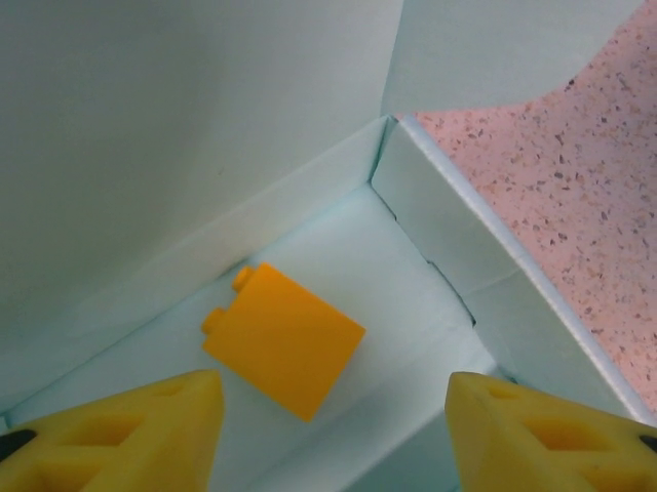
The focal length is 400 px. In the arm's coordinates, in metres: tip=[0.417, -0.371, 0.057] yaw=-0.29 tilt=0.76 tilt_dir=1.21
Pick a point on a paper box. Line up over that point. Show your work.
Paper box: pixel (441, 220)
Going straight down, the gripper lands at: (329, 386)
Offset right in the image ≈ 0.033 m
Offset up in the image ≈ 0.047 m
Image right, in the arm's axes = (cos(yaw), sin(yaw)) = (cos(-0.29), sin(-0.29)) = (0.958, -0.286)
Image up, in the arm's axes = (-sin(yaw), cos(yaw)) = (0.286, 0.958)
Move = offset right · image right + offset up · image up = 0.033 · (0.958, -0.286) + 0.047 · (0.286, 0.958) = (0.045, 0.036) m
Goal = tip + move = (0.417, -0.371) + (0.045, 0.036) = (0.462, -0.335) m
Distance to move = √(0.045² + 0.036²) = 0.058 m
Lined up to begin with (within 0.02 m)? 0.058 ≥ 0.02, so no
